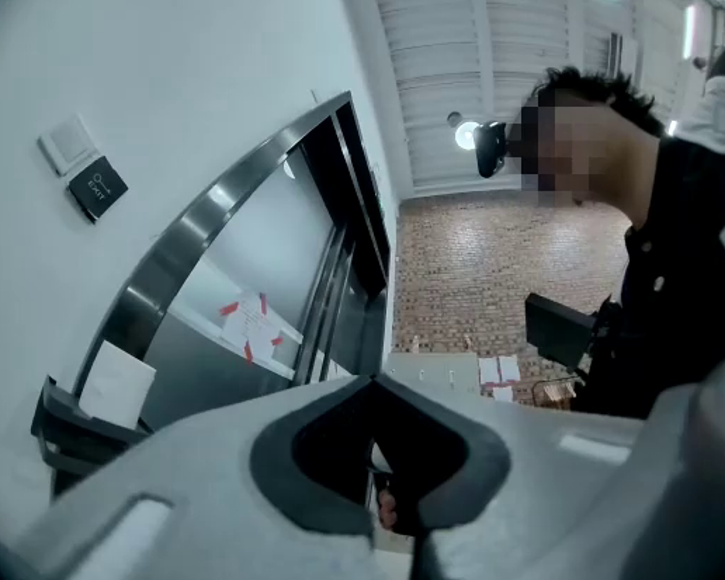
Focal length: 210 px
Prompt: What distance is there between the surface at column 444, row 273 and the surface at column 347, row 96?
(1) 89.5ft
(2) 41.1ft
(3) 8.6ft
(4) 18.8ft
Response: (3)

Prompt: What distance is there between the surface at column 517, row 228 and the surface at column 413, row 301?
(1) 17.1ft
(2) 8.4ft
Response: (2)

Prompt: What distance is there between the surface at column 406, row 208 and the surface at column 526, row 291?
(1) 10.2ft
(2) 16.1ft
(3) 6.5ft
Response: (1)

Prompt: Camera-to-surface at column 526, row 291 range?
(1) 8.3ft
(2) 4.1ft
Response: (1)

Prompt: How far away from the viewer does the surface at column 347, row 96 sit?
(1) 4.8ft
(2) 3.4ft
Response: (1)

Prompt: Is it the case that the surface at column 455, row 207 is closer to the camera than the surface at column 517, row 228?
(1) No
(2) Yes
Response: (1)

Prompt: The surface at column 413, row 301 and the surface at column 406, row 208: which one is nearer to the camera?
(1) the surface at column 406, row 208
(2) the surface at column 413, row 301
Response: (2)

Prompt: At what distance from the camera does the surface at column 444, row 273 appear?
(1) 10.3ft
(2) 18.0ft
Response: (1)

